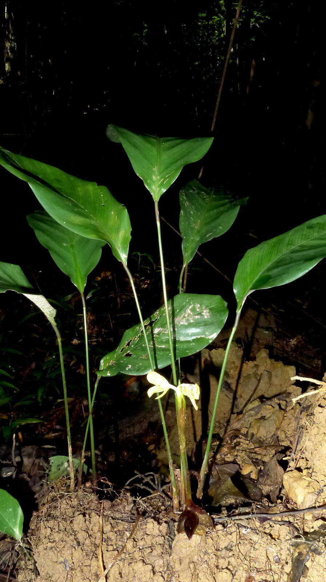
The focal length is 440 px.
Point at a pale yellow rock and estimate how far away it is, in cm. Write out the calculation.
Position in the image: (299, 489)
Edge pixels: (286, 473), (311, 505)
Apparent span = sqrt((311 - 286)^2 + (505 - 473)^2) = 41 px
Physical span ≈ 4.4 cm
Depth = focal length * physical span / apparent span = 440 * 4.4 / 41 = 47.2 cm
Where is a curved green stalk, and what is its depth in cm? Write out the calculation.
Position in the image: (178, 401)
Edge pixels: (155, 201), (187, 499)
Apparent span = sqrt((187 - 155)^2 + (499 - 201)^2) = 300 px
Physical span ≈ 31.5 cm
Depth = focal length * physical span / apparent span = 440 * 31.5 / 300 = 46.2 cm
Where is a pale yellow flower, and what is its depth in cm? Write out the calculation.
Position in the image: (166, 386)
Edge pixels: (147, 379), (198, 395)
Apparent span = sqrt((198 - 147)^2 + (395 - 379)^2) = 53 px
Physical span ≈ 5.4 cm
Depth = focal length * physical span / apparent span = 440 * 5.4 / 53 = 44.8 cm
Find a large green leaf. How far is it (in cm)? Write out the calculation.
Position in the image: (184, 330)
Edge pixels: (97, 372), (225, 304)
Apparent span = sqrt((225 - 97)^2 + (372 - 304)^2) = 145 px
Physical span ≈ 16.6 cm
Depth = focal length * physical span / apparent span = 440 * 16.6 / 145 = 50.4 cm
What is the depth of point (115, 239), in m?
0.47
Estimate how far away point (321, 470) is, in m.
0.48
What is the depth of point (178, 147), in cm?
48.3
